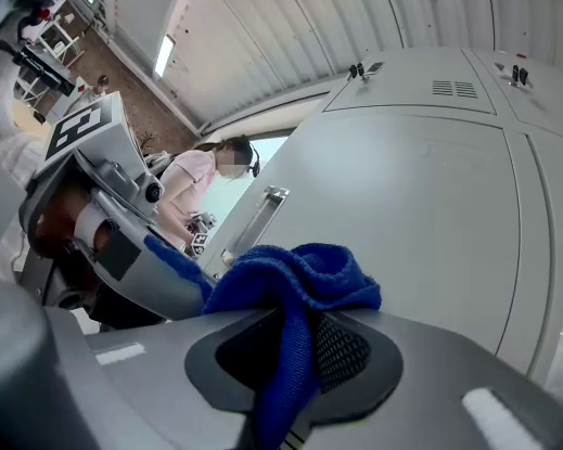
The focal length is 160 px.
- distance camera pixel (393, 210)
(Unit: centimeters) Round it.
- The camera is 11 centimeters from pixel (393, 210).
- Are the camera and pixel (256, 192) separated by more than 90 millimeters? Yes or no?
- Yes.
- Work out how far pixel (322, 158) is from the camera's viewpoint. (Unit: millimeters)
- Looks like 181 millimeters.
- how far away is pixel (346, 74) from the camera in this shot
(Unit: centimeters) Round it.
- Its depth is about 110 centimeters.
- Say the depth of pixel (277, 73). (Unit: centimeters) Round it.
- I'd say 152 centimeters.
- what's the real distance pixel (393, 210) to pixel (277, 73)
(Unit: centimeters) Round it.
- Looks like 231 centimeters.
